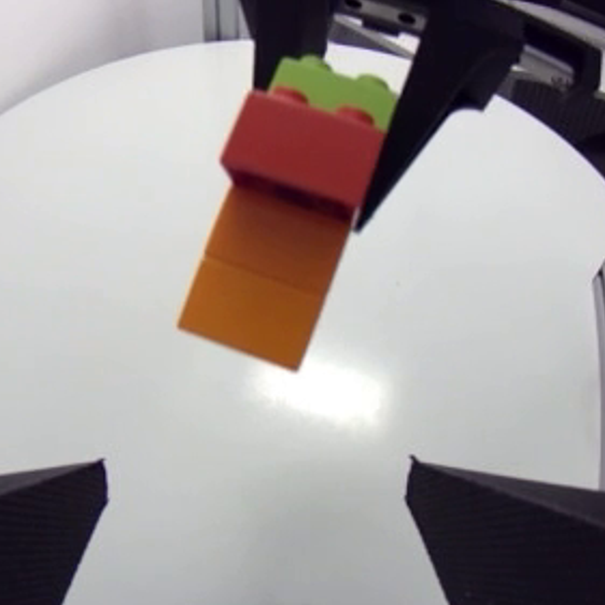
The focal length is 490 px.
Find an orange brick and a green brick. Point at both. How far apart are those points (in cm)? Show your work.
Orange brick: pixel (255, 315), depth ≈ 11.5 cm
Green brick: pixel (334, 91), depth ≈ 11.0 cm
Difference in the image plane ≈ 6.0 cm
Depth difference = 11.5 − 11.0 = 0.5 cm
Straight-line distance = √(difference in the image plane² + depth difference²) = √(6.0² + 0.5²) = 6.0 cm
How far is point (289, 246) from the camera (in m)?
0.112
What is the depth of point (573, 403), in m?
0.333
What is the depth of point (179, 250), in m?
0.442
